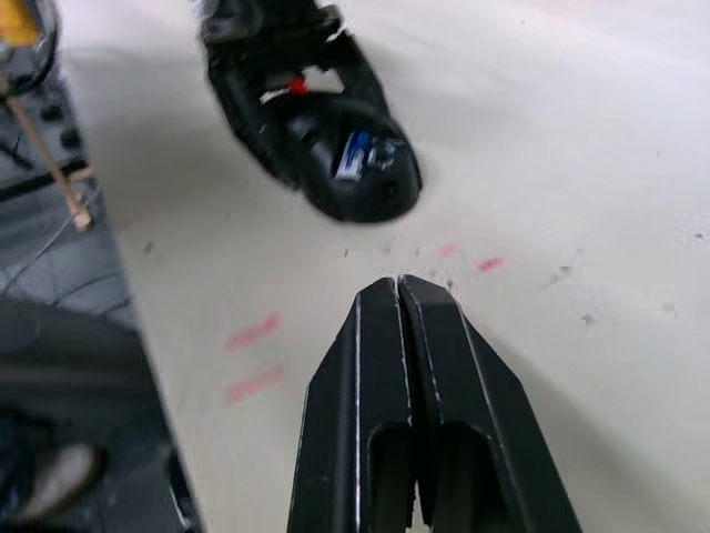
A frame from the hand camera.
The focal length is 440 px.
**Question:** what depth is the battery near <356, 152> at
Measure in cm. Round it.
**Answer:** 20 cm or so.

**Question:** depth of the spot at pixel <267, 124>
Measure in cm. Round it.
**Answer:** Looks like 21 cm.

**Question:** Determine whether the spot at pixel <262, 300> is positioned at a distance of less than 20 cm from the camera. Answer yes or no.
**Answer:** yes

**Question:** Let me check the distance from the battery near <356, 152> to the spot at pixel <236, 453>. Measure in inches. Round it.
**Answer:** 5 in or so.

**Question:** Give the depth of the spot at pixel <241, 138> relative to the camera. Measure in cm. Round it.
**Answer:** 22 cm from the camera.

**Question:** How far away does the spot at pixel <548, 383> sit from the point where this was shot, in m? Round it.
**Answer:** Roughly 0.14 m.

